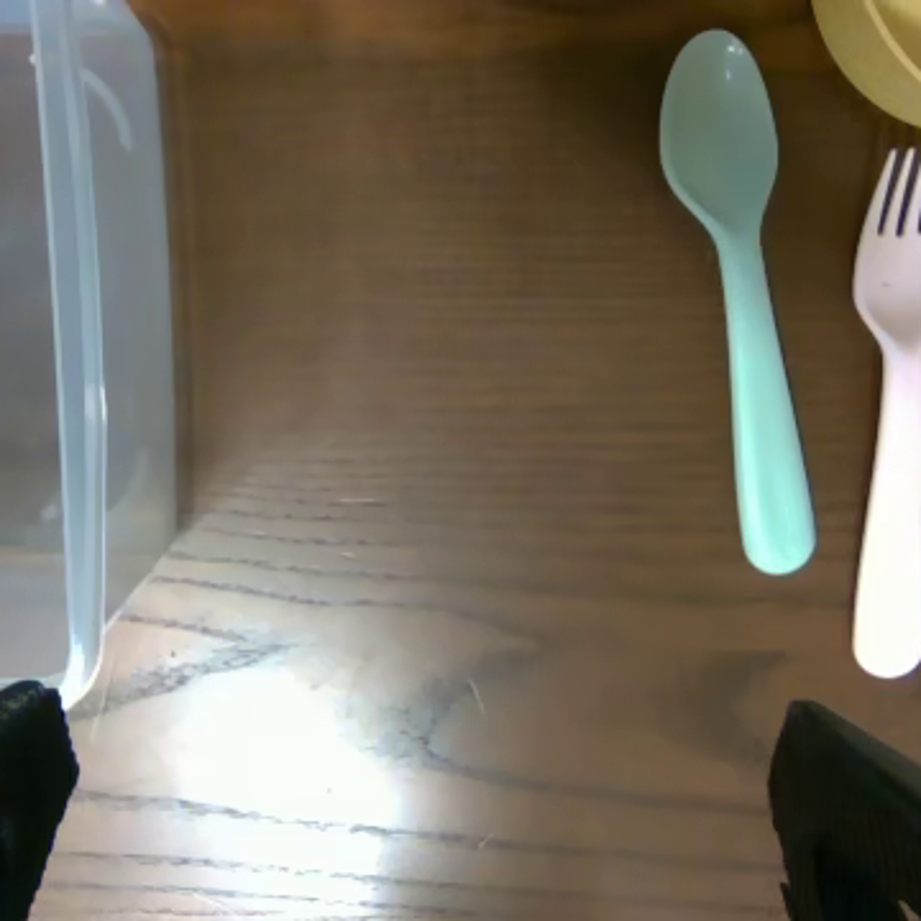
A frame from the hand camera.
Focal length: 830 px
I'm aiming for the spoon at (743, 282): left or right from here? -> Right
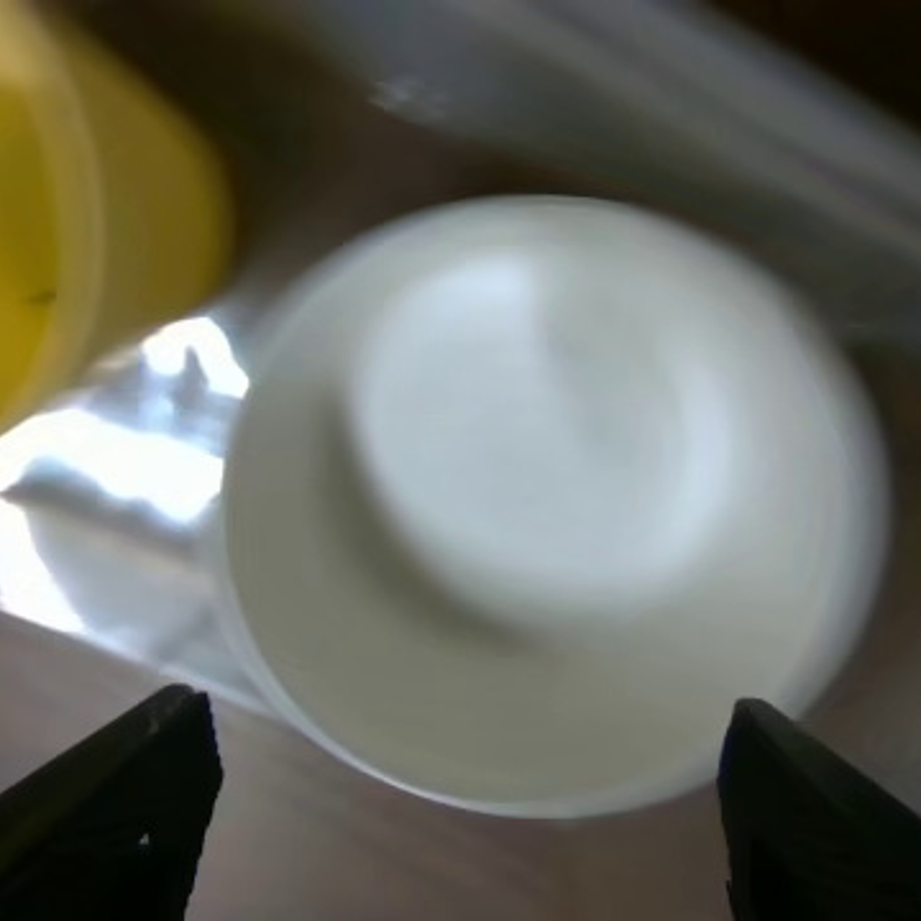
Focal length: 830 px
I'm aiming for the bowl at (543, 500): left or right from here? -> Right
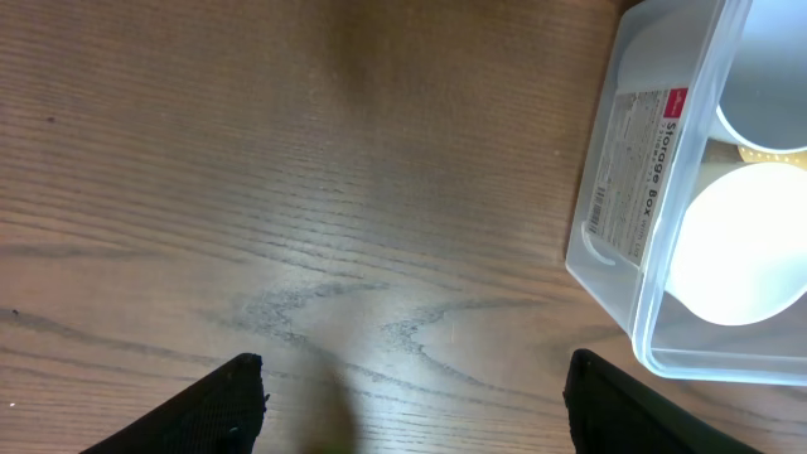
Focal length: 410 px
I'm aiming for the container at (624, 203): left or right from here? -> Right
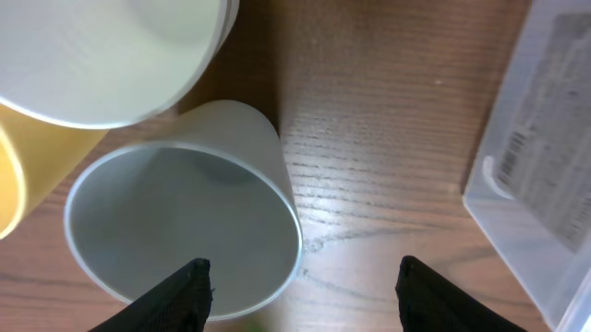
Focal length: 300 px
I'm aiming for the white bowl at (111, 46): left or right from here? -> Left
